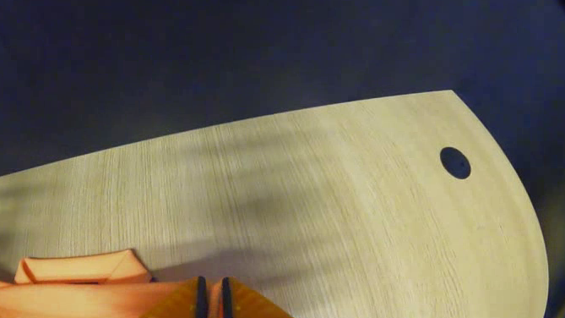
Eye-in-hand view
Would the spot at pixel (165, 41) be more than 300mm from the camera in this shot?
no
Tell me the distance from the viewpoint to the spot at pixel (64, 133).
230mm
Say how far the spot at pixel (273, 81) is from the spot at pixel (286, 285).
233mm
